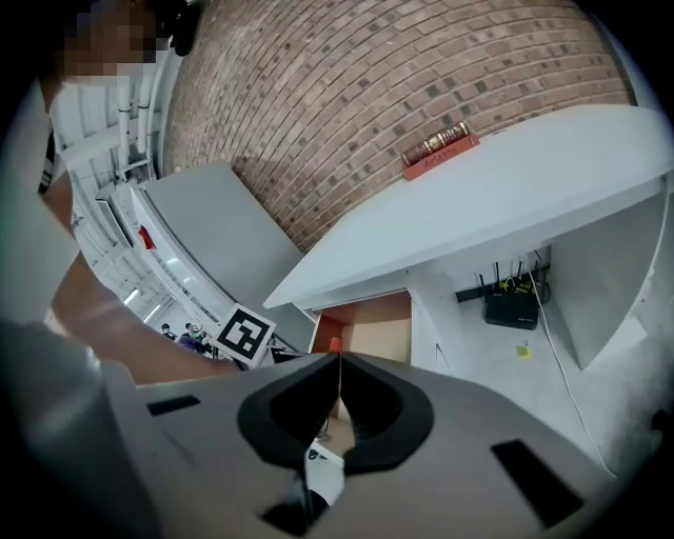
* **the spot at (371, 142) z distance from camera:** 53.0cm
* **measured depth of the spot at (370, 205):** 51.4cm
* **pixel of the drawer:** (380, 331)
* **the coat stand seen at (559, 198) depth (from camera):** Not visible
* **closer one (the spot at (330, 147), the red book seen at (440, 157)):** The red book seen at (440, 157)
